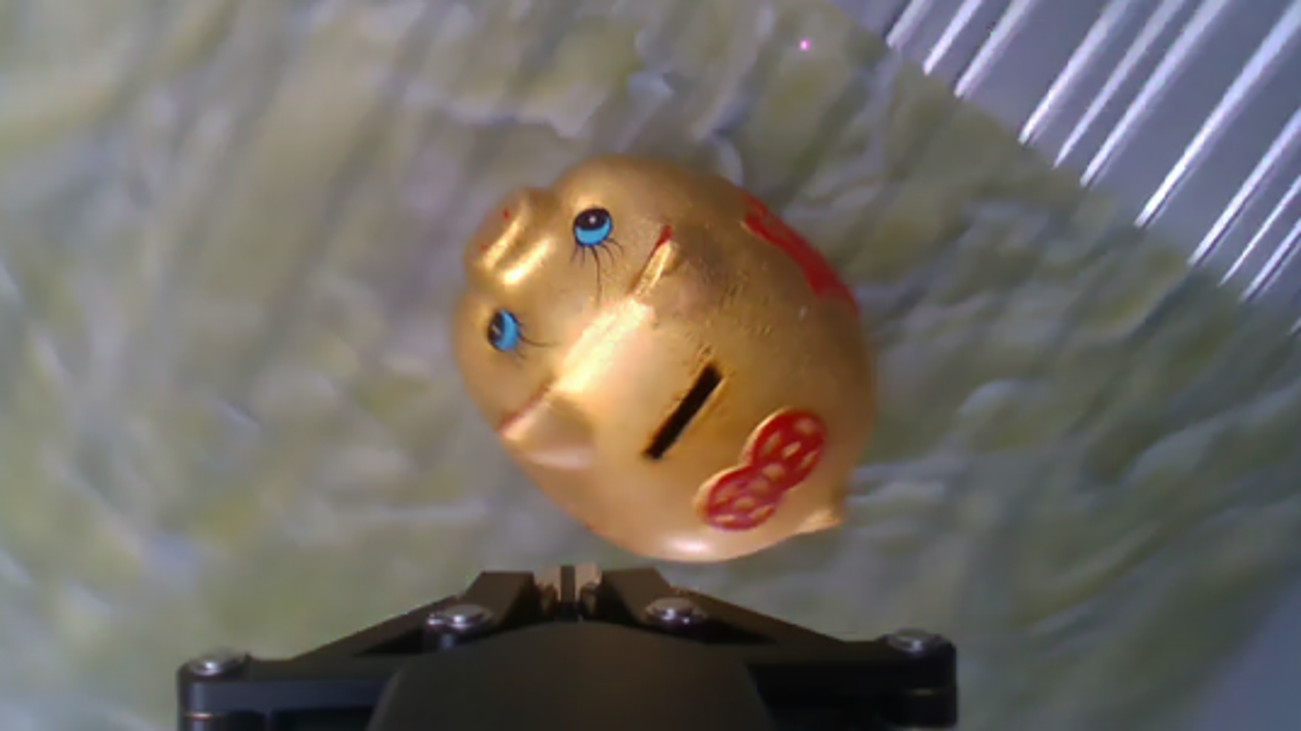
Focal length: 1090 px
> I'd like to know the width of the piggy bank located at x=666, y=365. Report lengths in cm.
The width across the piggy bank located at x=666, y=365 works out to 15.9 centimetres.
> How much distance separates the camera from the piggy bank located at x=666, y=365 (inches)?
Seen from the camera, the piggy bank located at x=666, y=365 lies at a depth of 13.1 inches.
